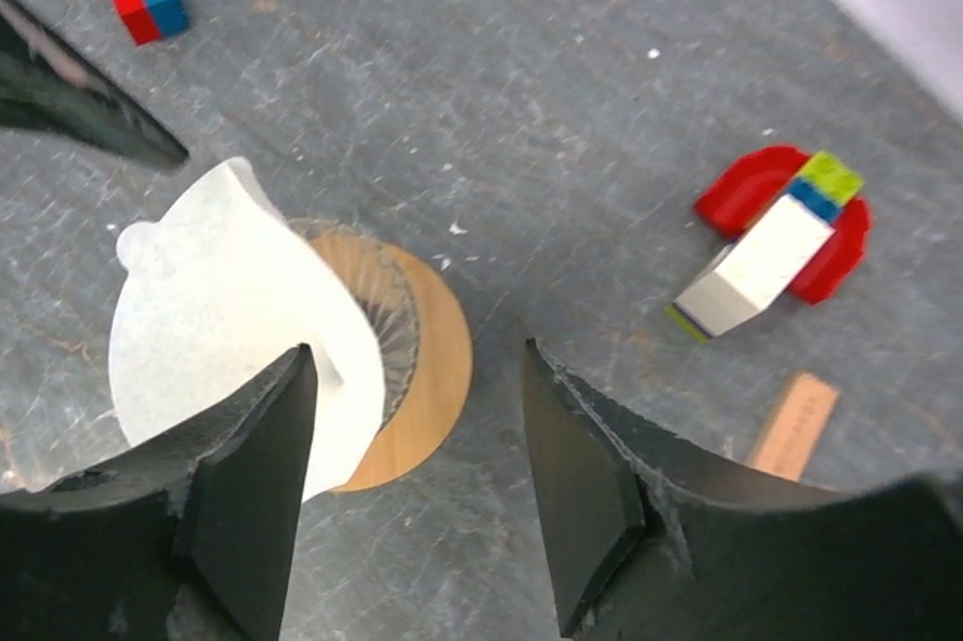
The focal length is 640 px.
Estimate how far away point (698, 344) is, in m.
0.40
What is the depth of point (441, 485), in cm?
37.3
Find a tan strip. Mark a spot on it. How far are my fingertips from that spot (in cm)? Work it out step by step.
Where the fingertips would meet: pixel (417, 359), depth ≈ 15.0 cm
Tan strip: pixel (796, 426), depth ≈ 37.1 cm
Ahead = object depth - fingertip depth = 37.1 - 15.0 = 22.1 cm
Right of the fingertips ≈ 21.8 cm
Down from the fingertips ≈ 6.4 cm
Straight-line distance = √(ahead² + right² + down²) = √(22.1² + 21.8² + 6.4²) = 31.7 cm
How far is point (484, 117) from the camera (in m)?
0.45
